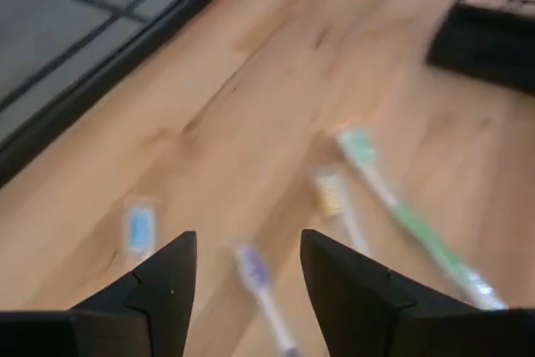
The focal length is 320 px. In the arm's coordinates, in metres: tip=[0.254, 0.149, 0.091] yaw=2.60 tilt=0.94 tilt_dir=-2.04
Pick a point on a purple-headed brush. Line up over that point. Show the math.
Purple-headed brush: at (253, 270)
Where the gripper would land: (256, 307)
Offset right in the picture ≈ -0.001 m
Offset up in the picture ≈ 0.023 m
Picture right, in the arm's axes = (cos(yaw), sin(yaw)) = (cos(2.60), sin(2.60)) = (-0.857, 0.516)
Picture up, in the arm's axes = (-sin(yaw), cos(yaw)) = (-0.516, -0.857)
Move = offset right · picture right + offset up · picture up = -0.001 · (-0.857, 0.516) + 0.023 · (-0.516, -0.857) = (-0.011, -0.020) m
Goal = tip + move = (0.254, 0.149) + (-0.011, -0.020) = (0.243, 0.129) m
Length of the move = √((-0.011)² + (-0.020)²) = 0.023 m
Lined up before moving (within 0.02 m)? 0.023 ≥ 0.02, so no
